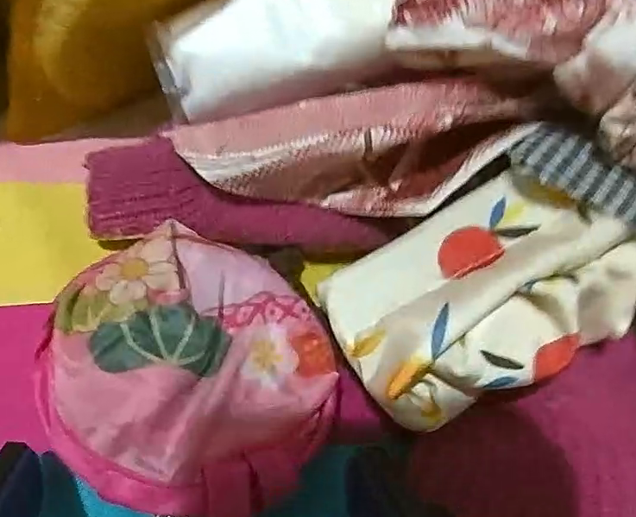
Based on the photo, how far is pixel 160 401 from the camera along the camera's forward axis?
0.363 feet

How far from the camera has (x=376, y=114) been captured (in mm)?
138

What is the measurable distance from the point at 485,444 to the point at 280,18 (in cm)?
13.0

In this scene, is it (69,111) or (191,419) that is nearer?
(191,419)

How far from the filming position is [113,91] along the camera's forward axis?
0.160m

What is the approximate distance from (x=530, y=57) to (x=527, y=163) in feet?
0.095

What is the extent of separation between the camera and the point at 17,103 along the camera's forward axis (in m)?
0.147

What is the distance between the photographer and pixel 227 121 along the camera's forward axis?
14.2 cm

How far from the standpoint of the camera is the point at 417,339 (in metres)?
0.121

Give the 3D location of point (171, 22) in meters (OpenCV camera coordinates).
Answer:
(-0.041, -0.073, 0.147)

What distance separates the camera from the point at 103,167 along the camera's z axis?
139 mm

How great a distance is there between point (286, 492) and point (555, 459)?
0.068 metres

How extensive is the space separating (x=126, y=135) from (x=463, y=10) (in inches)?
4.73

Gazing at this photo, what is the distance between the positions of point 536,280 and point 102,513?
0.391ft

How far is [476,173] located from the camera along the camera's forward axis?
0.501 ft

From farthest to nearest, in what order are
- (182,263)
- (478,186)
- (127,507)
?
(478,186)
(182,263)
(127,507)

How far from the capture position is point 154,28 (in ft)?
0.481

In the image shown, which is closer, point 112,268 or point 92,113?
point 112,268

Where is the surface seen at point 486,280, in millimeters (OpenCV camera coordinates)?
(41, 4, 125)

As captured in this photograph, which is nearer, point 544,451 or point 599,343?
point 544,451

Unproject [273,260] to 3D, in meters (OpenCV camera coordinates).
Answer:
(-0.013, 0.001, 0.159)

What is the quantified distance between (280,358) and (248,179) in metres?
0.049

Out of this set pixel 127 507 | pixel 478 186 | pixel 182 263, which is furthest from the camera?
pixel 478 186
